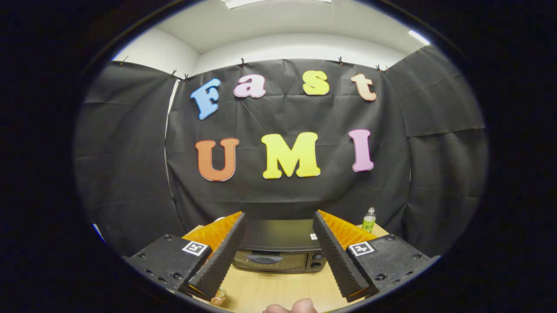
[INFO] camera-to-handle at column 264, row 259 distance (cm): 29
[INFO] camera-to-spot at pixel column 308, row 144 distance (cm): 81
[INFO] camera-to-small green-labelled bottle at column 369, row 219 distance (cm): 48
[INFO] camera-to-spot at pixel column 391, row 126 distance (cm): 77
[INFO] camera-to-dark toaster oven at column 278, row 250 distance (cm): 33
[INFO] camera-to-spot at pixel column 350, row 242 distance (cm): 8
